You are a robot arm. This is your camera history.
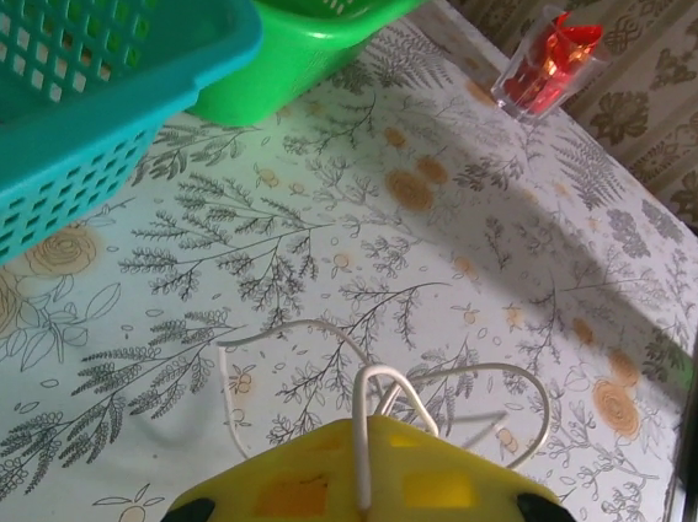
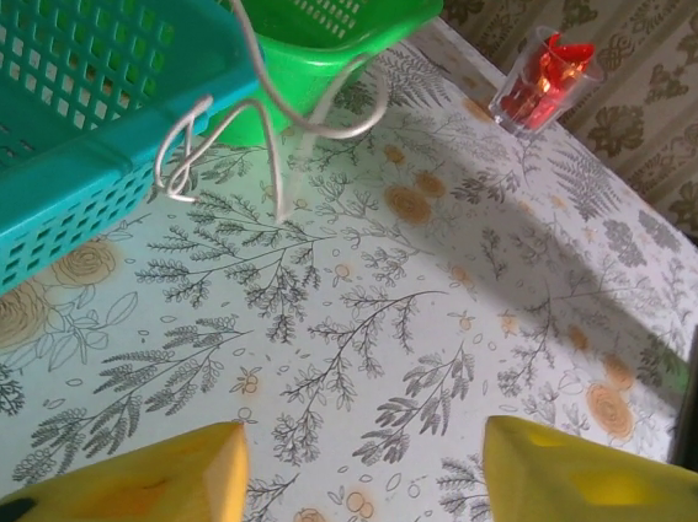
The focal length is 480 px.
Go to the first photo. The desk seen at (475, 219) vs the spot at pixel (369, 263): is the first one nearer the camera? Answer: no
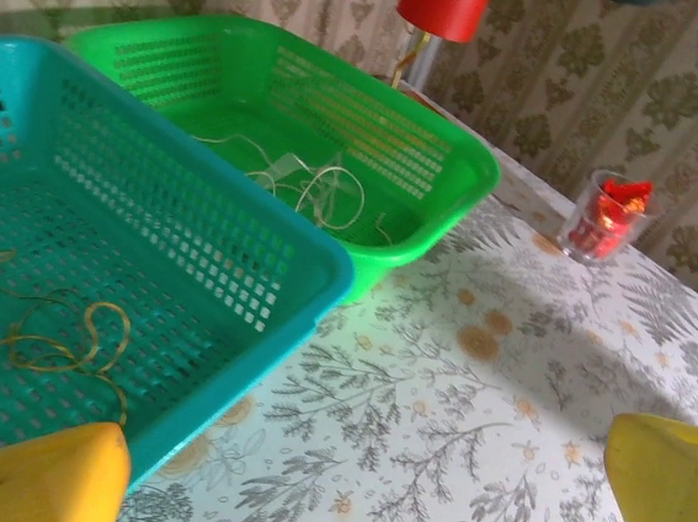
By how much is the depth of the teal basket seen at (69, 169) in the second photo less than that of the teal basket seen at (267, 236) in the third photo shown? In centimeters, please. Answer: 19.4cm
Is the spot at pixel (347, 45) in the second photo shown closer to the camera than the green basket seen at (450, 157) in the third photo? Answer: yes
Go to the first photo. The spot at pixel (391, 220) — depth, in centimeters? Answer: roughly 31.8cm
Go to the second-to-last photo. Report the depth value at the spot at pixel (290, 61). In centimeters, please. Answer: roughly 23.1cm
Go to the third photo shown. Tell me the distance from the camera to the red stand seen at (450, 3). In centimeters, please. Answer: roughly 44.5cm
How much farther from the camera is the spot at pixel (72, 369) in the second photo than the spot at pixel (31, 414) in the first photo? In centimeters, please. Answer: 2.9cm
